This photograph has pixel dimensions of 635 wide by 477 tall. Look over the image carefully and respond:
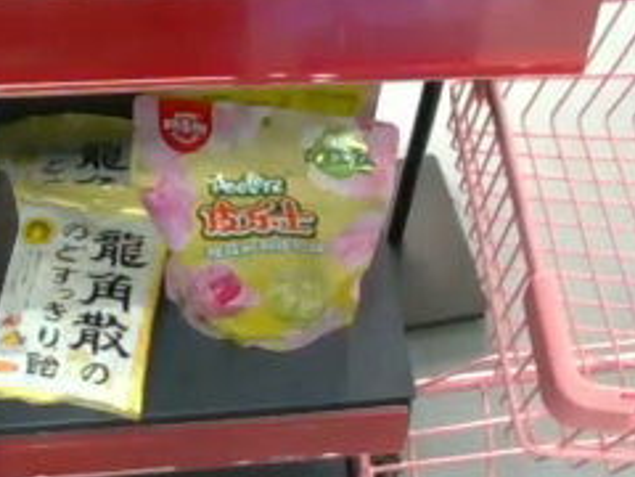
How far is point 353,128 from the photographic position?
0.551 m

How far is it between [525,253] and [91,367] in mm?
328

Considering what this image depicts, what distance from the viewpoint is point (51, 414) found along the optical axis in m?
0.626

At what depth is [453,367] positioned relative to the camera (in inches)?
48.79

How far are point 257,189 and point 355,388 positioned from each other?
186mm

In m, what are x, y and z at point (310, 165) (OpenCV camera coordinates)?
(-0.005, -0.045, 0.554)

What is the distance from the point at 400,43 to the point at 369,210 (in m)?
0.262

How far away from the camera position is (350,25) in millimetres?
303

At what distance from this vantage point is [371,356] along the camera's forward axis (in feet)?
2.208

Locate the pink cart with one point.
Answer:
(567,356)

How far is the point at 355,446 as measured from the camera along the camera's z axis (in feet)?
2.218

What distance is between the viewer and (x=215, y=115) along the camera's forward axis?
55.2 cm

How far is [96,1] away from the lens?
0.937 feet

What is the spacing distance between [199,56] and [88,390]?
390 millimetres

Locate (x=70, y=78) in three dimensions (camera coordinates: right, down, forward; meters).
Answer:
(-0.086, -0.055, 0.298)
